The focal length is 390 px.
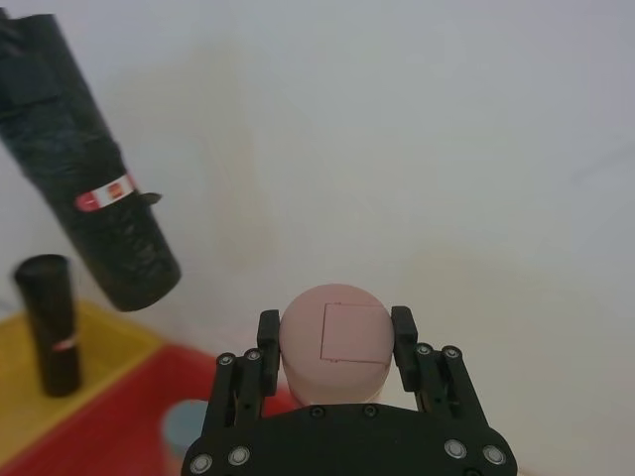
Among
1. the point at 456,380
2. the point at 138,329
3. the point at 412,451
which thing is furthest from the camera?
the point at 138,329

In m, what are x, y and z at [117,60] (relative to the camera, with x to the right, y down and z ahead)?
(-0.195, -0.172, 0.374)

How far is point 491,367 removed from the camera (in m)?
0.33

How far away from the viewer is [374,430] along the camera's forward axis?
4.09 inches

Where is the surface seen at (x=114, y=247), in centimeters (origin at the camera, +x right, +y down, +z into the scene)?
(-11.0, 0.5, 20.9)

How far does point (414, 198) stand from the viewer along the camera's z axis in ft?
1.02

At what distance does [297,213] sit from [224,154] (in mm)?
89

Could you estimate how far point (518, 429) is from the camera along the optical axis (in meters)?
0.34

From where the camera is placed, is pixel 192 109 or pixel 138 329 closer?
pixel 192 109

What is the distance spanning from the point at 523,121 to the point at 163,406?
45.2cm

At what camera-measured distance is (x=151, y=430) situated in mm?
411

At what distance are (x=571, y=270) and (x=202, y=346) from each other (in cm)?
38.0

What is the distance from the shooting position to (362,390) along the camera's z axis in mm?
156

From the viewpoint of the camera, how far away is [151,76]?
36.7 cm

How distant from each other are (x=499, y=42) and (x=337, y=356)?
0.750 ft

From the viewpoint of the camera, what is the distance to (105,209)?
0.656 ft

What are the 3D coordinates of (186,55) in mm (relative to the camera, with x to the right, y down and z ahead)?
(-119, -163, 345)

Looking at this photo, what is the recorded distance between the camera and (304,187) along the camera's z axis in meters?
0.34

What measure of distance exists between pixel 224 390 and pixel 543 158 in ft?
0.82

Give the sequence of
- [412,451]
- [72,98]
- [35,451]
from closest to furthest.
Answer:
[412,451]
[72,98]
[35,451]

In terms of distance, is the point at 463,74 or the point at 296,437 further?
the point at 463,74

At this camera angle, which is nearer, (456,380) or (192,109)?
(456,380)

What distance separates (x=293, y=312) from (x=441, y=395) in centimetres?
6.9
